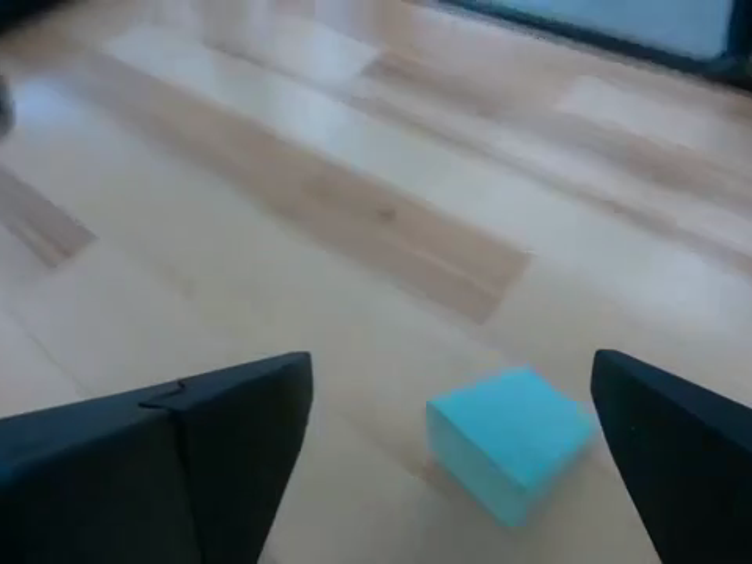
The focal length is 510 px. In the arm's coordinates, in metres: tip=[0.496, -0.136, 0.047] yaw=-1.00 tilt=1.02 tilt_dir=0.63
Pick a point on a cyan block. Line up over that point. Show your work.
Cyan block: at (511, 431)
Spot straight below the gripper: (456, 424)
Error right in the picture ≈ 0.013 m
Error up in the picture ≈ -0.001 m
Picture right, in the arm's axes = (cos(yaw), sin(yaw)) = (cos(-1.00), sin(-1.00)) = (0.540, -0.841)
Picture up, in the arm's axes = (-sin(yaw), cos(yaw)) = (0.841, 0.540)
Move = error right × picture right + error up × picture up = 0.013 × (0.540, -0.841) + (-0.001) × (0.841, 0.540) = (0.006, -0.011) m
Target = tip + move = (0.496, -0.136) + (0.006, -0.011) = (0.502, -0.147) m
Length of the move = √(0.006² + (-0.011)²) = 0.013 m
Lined up before the move (within 0.02 m)? 0.013 < 0.02, so yes
